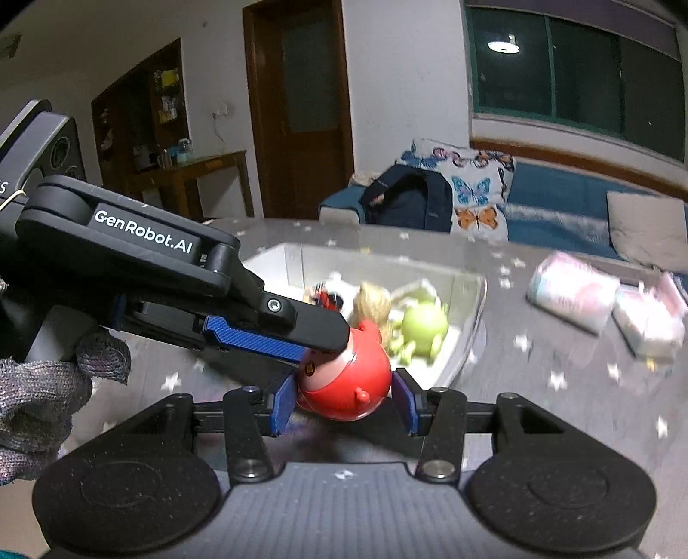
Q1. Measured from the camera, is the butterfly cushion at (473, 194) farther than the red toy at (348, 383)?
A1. yep

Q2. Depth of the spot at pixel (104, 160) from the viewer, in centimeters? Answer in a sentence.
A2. Relative to the camera, the spot at pixel (104, 160) sits at a depth of 334.8 centimeters.

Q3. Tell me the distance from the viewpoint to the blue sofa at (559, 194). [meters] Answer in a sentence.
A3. Relative to the camera, the blue sofa at (559, 194) sits at a depth of 1.496 meters.

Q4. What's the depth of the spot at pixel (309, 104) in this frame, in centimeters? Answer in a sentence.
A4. Measured from the camera, the spot at pixel (309, 104) is 223.4 centimeters away.

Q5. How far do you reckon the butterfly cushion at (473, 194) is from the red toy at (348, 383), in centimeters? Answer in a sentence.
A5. From the butterfly cushion at (473, 194) to the red toy at (348, 383) it is 163.6 centimeters.

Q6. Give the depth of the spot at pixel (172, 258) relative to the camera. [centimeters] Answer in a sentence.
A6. The range from the camera to the spot at pixel (172, 258) is 8.7 centimeters.

